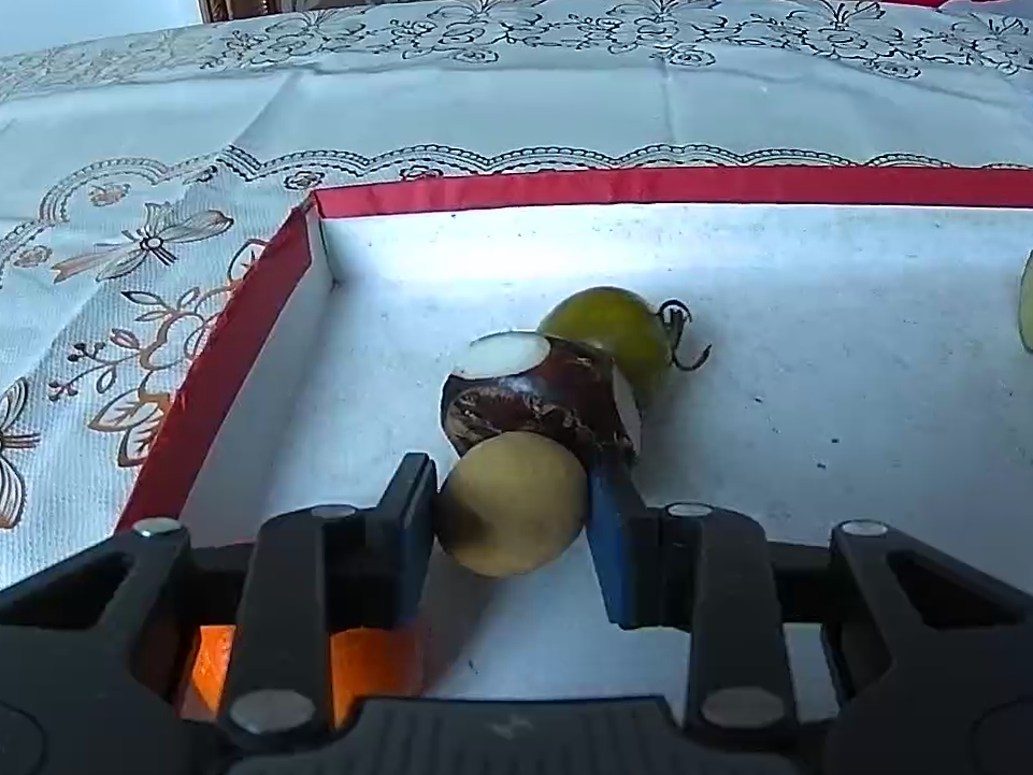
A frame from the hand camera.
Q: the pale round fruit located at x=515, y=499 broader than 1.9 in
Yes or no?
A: No.
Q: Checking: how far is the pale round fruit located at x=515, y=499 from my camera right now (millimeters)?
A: 140
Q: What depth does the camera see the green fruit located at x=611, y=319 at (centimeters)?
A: 19.6
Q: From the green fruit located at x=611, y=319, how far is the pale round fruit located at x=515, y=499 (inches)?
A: 2.7
